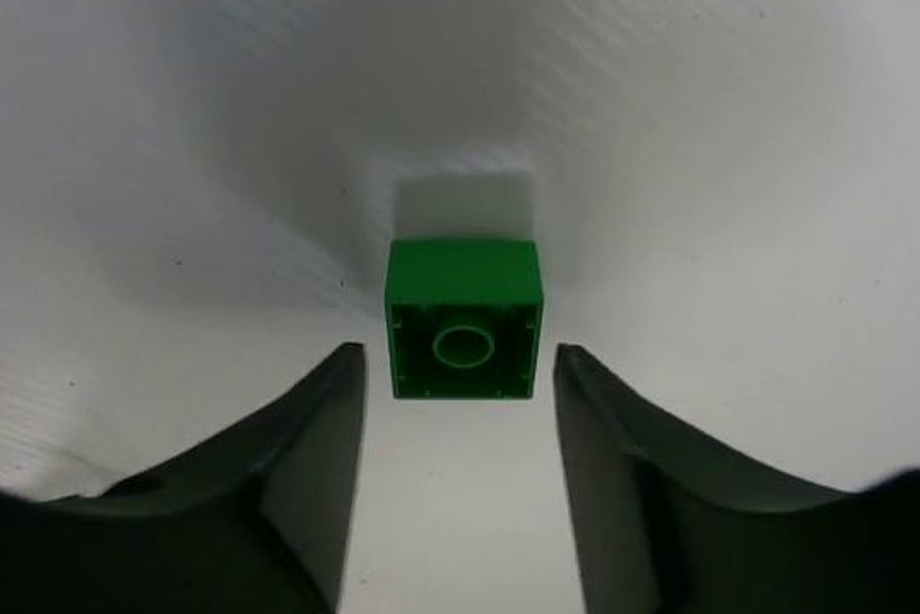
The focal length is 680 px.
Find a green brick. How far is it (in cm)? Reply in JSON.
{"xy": [464, 296], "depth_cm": 13.3}
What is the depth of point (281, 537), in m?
0.08
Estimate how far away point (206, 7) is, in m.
0.12
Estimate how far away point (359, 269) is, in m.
0.15
